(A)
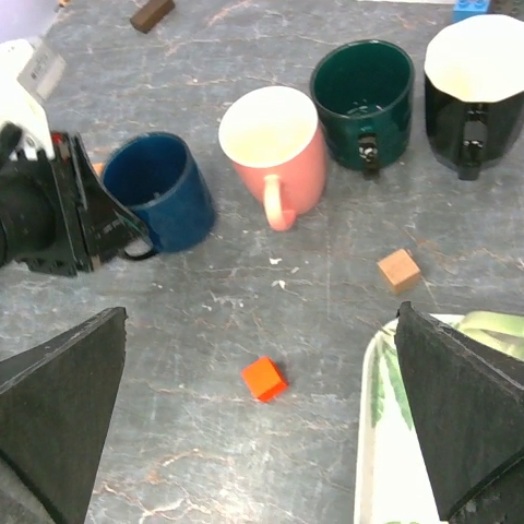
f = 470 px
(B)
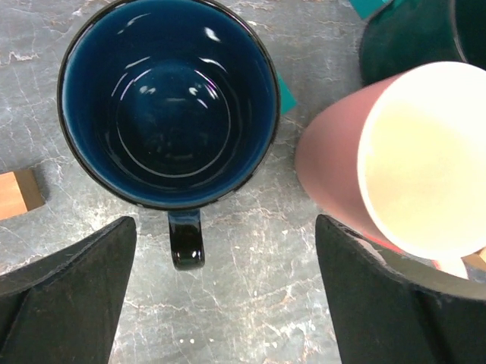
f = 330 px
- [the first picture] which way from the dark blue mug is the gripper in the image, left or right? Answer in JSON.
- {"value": "right"}
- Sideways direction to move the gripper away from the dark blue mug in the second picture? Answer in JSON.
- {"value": "right"}
